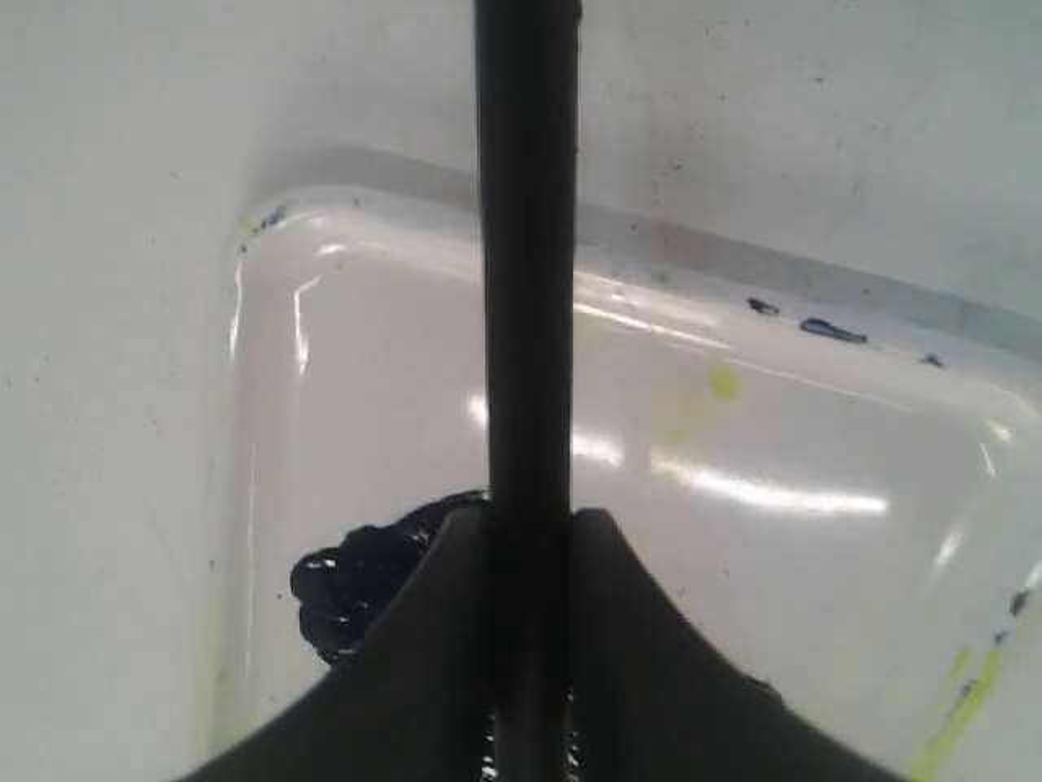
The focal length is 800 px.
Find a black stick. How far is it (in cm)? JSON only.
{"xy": [526, 36], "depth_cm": 9.1}
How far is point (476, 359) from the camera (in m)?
0.188
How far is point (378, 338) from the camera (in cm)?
19.2
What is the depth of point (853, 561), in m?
0.185
